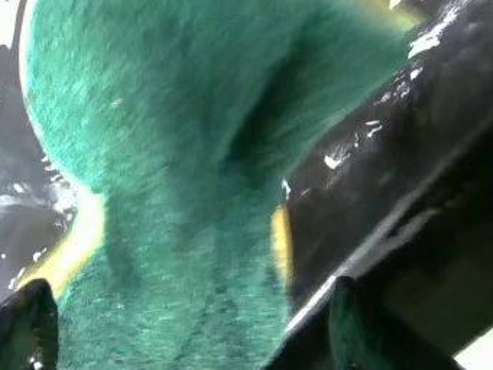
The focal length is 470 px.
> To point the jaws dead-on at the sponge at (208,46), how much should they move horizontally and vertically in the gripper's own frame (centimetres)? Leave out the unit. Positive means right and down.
[0.4, -4.8]
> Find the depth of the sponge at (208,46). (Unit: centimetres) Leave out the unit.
9.0
